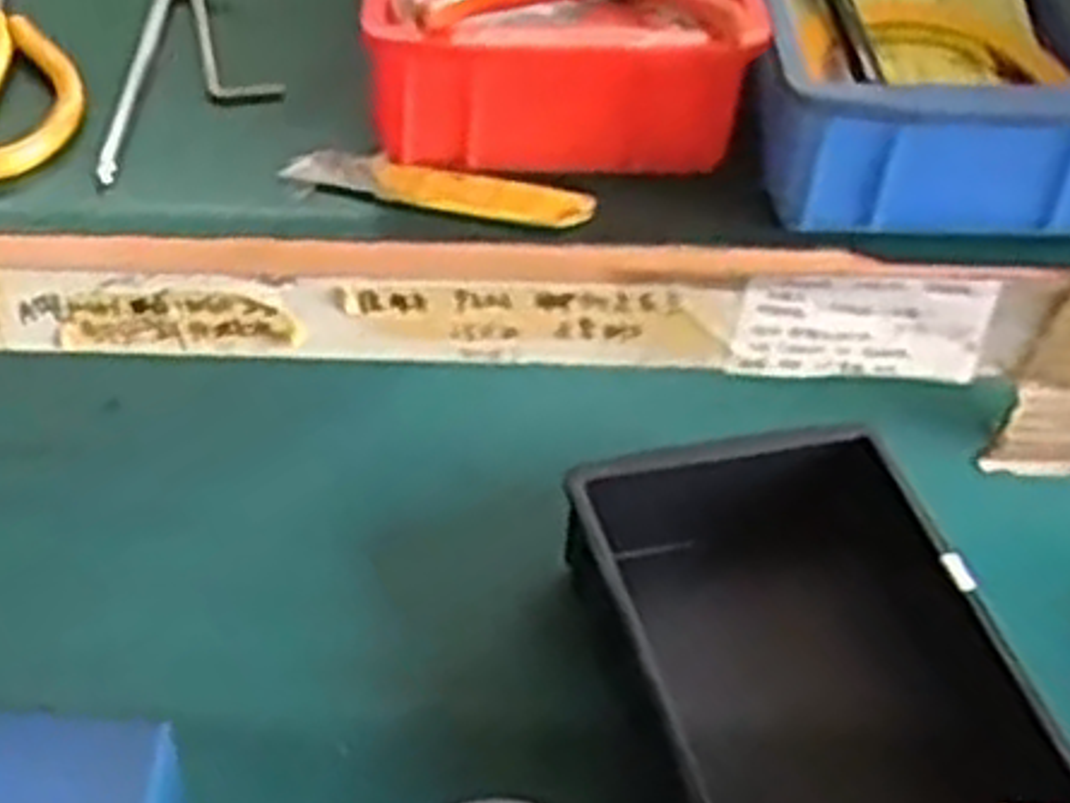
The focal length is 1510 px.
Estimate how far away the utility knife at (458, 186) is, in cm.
51.5
